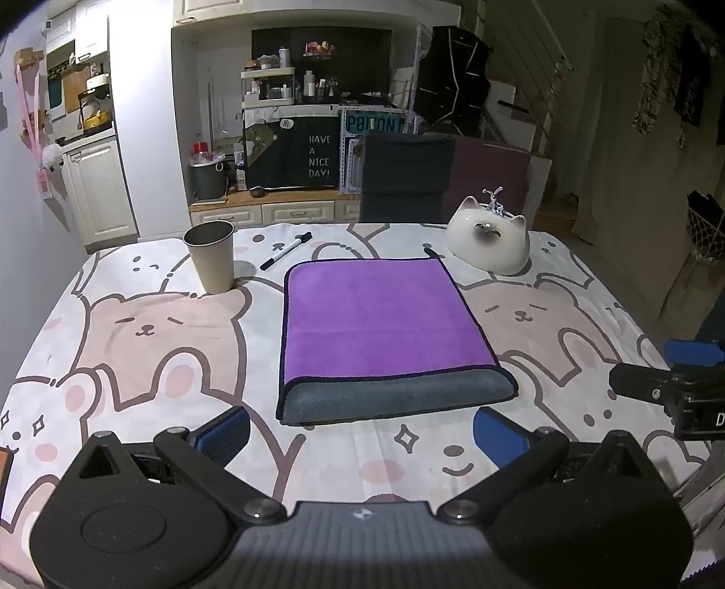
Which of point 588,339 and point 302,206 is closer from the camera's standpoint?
point 588,339

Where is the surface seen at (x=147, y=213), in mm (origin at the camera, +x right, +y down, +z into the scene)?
(-1464, -809, 1875)

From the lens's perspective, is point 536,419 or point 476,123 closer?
point 536,419

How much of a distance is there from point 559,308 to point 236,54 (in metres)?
2.453

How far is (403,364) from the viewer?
43.9cm

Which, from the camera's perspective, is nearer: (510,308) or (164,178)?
(510,308)

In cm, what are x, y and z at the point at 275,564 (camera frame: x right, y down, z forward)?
(-1.4, 3.8, 4.5)

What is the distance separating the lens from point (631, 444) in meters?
0.071

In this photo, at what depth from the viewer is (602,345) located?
0.493 metres

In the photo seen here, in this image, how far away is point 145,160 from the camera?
5.316 feet

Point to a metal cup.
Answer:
[211,256]

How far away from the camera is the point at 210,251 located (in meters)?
0.458

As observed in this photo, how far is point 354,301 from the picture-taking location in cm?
52.1

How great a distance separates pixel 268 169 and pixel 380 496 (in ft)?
7.052

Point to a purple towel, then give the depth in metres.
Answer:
[381,326], 0.487 metres

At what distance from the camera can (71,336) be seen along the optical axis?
422 mm

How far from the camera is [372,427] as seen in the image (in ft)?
1.219

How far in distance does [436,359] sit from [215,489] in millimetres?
406

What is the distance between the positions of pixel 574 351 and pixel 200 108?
2.558 m

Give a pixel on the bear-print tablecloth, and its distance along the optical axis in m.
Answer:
(150, 345), 0.432 m

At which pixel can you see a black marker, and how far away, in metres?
(286, 250), 0.623 metres
